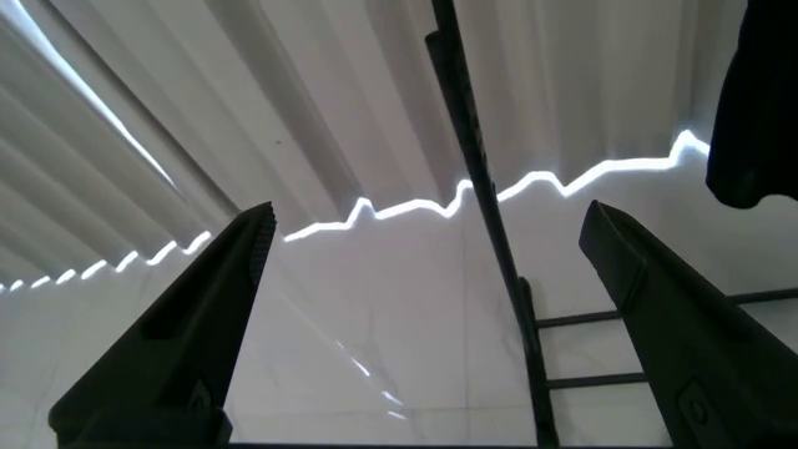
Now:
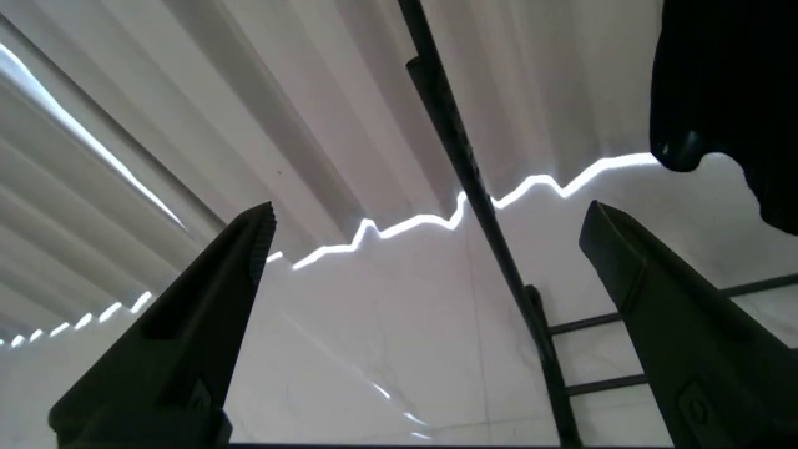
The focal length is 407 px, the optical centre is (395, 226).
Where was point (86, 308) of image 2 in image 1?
[69, 264]
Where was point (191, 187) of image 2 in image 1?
[188, 150]
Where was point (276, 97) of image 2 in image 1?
[282, 65]
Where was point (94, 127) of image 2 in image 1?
[91, 78]
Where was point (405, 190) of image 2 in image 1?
[406, 172]
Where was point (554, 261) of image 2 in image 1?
[547, 256]
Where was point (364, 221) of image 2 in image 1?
[361, 200]
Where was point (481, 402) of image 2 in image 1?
[463, 388]
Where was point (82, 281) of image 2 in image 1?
[69, 235]
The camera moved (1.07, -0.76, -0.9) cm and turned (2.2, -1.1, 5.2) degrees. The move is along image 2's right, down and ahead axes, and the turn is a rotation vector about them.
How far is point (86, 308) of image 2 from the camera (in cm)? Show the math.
Same point in image 1: (69, 264)
Lens distortion: small
With the camera's turn undone = (69, 264) rotated by (-2.2, 1.1, -5.2) degrees = (85, 308)
Disparity in x = 85 - 86 = -1 px, too small to triangulate
Estimated depth: about 179.0 cm
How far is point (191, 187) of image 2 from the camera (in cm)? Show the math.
Same point in image 1: (188, 150)
Lens distortion: small
With the camera's turn undone = (188, 150) rotated by (-2.2, 1.1, -5.2) degrees = (194, 185)
Disparity in x = 194 - 191 = 3 px, too small to triangulate
Estimated depth: about 129.4 cm
